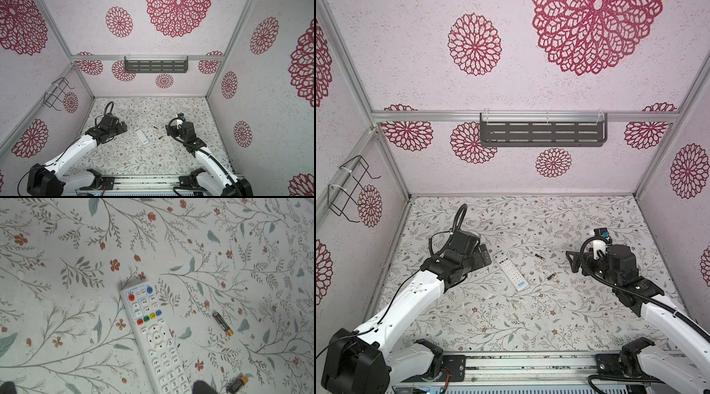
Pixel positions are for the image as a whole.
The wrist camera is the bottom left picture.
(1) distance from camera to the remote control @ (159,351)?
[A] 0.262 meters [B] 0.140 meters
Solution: [A]
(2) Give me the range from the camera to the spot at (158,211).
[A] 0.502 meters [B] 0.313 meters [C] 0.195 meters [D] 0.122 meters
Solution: [B]
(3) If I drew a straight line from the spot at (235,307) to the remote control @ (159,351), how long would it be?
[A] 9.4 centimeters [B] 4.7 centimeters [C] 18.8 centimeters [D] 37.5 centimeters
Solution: [C]
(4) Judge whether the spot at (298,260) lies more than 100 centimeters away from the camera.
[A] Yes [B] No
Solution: [B]
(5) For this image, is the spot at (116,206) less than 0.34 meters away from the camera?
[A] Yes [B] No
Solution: [A]
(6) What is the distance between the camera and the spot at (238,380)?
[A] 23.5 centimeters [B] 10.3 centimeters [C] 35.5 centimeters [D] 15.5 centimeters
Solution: [C]
